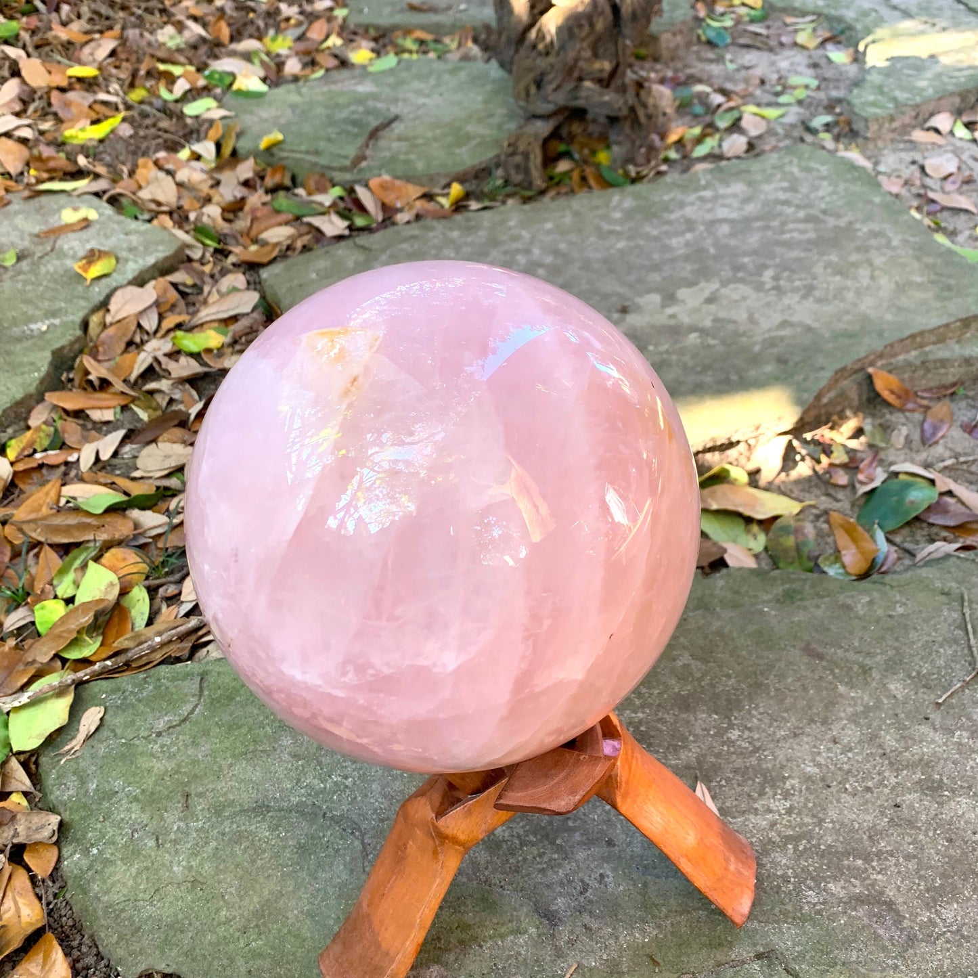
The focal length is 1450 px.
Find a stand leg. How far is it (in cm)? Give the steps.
Position in the image: (679, 826)
Endpoints: (604, 721), (750, 905)
Size in the image = sqrt((750 - 604)^2 + (905 - 721)^2) = 235 px
True size: about 11.2 cm
Depth = focal length * true size / size in the image = 1450 * 11.2 / 235 = 69.1 cm
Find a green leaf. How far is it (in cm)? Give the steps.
Position in the image: (896, 503)
Endpoints: (856, 521), (933, 486)
Size in the image = sqrt((933 - 856)^2 + (521 - 486)^2) = 85 px
True size: about 5.2 cm
Depth = focal length * true size / size in the image = 1450 * 5.2 / 85 = 88.7 cm
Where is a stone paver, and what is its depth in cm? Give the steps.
Position in the image: (386, 122)
Endpoints: (241, 131), (518, 114)
Size in the image = sqrt((518 - 241)^2 + (131 - 114)^2) = 278 px
True size: about 23.3 cm
Depth = focal length * true size / size in the image = 1450 * 23.3 / 278 = 121.5 cm
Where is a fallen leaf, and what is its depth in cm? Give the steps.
Position in the image: (78, 526)
Endpoints: (21, 530), (131, 522)
Size in the image = sqrt((131 - 21)^2 + (530 - 522)^2) = 110 px
True size: about 6.7 cm
Depth = focal length * true size / size in the image = 1450 * 6.7 / 110 = 88.3 cm
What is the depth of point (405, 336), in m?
0.580
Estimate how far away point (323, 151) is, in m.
1.179
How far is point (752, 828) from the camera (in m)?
0.724
